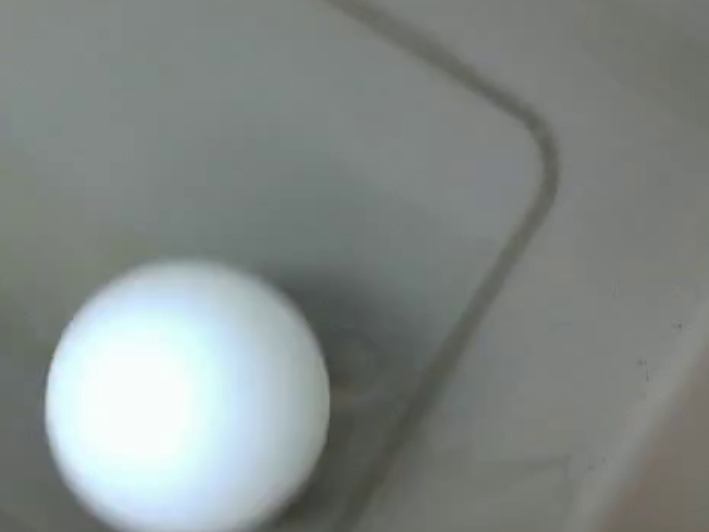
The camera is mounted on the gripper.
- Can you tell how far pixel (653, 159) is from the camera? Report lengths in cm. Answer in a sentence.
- From the lens, pixel (653, 159) is about 22.9 centimetres away.
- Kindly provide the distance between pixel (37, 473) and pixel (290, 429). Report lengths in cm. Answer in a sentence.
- distance from pixel (37, 473) to pixel (290, 429) is roughly 5.0 centimetres
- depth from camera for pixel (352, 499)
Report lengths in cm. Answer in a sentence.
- From the lens, pixel (352, 499) is about 21.9 centimetres away.
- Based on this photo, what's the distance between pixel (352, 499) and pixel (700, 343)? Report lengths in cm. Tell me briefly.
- Straight-line distance, pixel (352, 499) to pixel (700, 343): 6.1 centimetres.
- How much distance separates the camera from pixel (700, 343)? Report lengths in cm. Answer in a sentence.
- Measured from the camera, pixel (700, 343) is 22.7 centimetres away.
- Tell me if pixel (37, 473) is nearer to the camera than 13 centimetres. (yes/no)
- No
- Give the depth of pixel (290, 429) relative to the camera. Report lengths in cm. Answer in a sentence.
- Pixel (290, 429) sits 18.7 centimetres from the camera.
